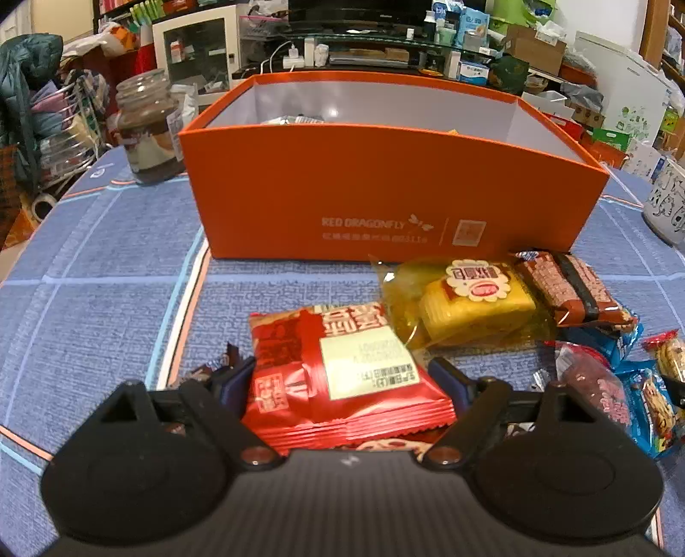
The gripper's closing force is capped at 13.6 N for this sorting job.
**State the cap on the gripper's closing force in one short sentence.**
The closing force is capped at 13.6 N.

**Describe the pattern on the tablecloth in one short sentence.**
The tablecloth is blue with a pattern of crossing stripes.

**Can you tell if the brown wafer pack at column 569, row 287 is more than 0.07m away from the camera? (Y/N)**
Y.

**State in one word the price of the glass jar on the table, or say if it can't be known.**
Unknown

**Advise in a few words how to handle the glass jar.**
Grip it gently and keep upright.

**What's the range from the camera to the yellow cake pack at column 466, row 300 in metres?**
Roughly 0.164m.

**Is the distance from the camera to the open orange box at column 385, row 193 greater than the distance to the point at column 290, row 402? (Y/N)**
Y.

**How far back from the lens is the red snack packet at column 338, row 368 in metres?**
Roughly 0.122m.

